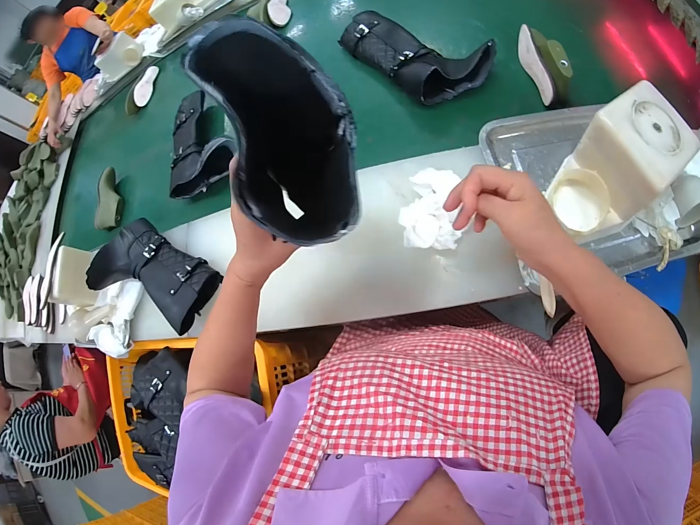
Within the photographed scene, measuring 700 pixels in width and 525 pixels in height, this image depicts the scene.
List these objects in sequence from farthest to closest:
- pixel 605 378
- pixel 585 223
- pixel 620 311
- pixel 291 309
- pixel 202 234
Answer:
pixel 202 234 → pixel 291 309 → pixel 585 223 → pixel 605 378 → pixel 620 311

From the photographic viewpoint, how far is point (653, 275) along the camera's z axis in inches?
22.83

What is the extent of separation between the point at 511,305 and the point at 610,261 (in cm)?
75.3

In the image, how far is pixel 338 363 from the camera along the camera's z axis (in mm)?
337

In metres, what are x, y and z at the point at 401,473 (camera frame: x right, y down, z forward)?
(0.035, 0.152, 0.199)

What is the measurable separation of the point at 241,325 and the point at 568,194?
468 millimetres

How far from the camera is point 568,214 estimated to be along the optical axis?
1.228 ft

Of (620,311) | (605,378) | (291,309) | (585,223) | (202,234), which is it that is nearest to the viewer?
(620,311)

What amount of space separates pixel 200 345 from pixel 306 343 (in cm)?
45.8

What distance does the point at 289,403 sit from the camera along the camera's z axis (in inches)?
11.62

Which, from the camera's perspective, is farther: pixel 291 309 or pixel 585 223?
pixel 291 309

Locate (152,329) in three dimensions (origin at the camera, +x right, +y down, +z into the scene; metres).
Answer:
(-0.465, 0.155, 0.655)

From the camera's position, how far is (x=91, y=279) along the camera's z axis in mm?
554

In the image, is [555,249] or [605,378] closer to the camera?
[555,249]

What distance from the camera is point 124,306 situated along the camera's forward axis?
0.650m

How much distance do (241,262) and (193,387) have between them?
0.603ft

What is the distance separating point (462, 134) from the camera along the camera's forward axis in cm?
54.5

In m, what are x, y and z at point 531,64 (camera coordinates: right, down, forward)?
(0.354, -0.398, 0.489)

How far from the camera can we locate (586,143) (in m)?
0.334

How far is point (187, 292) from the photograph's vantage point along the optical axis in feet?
1.799

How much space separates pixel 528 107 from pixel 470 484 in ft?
2.050

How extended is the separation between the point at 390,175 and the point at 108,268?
62.6 cm
